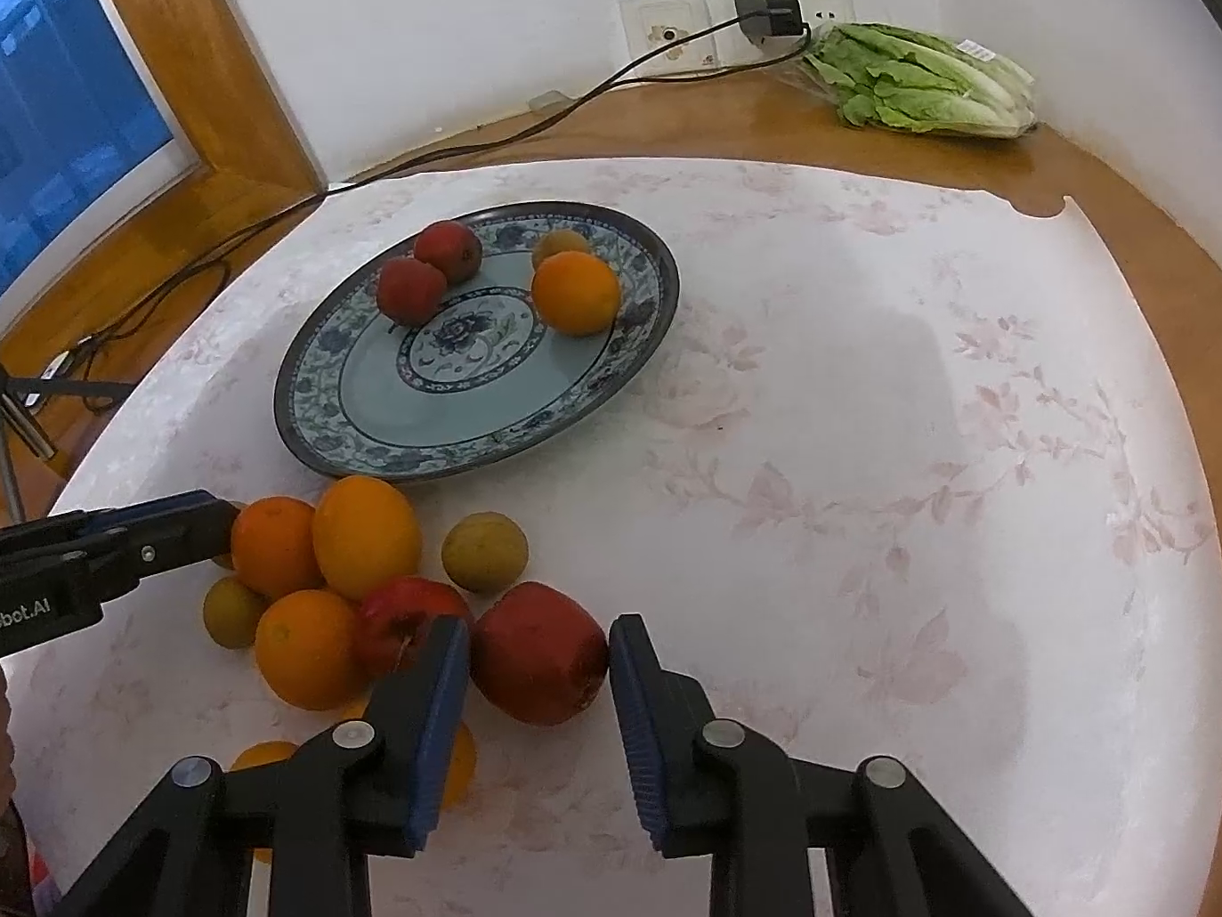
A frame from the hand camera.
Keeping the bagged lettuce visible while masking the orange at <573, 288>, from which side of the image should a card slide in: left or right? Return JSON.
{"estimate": "left"}
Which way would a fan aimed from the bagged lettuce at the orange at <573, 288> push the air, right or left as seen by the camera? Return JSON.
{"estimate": "left"}
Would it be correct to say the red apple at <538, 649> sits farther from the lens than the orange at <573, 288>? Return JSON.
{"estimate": "no"}
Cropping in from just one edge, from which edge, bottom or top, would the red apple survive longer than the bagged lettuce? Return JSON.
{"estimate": "top"}
